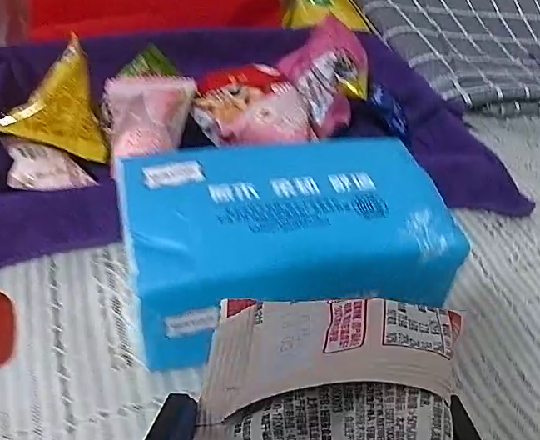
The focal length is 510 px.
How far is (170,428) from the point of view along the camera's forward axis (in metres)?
0.100

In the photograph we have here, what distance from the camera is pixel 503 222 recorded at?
327mm

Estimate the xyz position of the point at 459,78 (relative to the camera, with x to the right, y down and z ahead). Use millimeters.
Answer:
(164, -128, 419)

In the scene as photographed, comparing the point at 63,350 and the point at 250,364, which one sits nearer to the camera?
the point at 250,364

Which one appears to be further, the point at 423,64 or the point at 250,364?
the point at 423,64

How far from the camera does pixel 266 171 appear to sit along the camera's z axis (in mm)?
237

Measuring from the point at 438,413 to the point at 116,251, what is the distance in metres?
0.211

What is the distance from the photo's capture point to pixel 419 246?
0.219 meters

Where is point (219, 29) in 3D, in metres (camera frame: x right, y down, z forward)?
(-0.045, -0.165, 0.421)

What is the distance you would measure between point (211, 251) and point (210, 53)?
10.68 inches

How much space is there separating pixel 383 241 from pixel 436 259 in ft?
0.094

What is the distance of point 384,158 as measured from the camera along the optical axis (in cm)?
25.9

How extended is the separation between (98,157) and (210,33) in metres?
0.176

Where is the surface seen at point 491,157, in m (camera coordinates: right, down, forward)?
(0.146, -0.044, 0.318)

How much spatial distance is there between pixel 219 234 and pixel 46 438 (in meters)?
0.115

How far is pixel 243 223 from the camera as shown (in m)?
0.210

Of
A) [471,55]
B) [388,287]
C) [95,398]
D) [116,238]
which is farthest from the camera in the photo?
[471,55]

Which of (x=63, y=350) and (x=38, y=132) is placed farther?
(x=38, y=132)

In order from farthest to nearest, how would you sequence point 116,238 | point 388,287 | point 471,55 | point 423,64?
1. point 471,55
2. point 423,64
3. point 116,238
4. point 388,287

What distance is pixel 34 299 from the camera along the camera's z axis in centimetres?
24.1

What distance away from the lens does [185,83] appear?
0.301m

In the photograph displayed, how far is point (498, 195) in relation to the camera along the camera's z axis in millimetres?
326

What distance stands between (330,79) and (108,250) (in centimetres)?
18.4
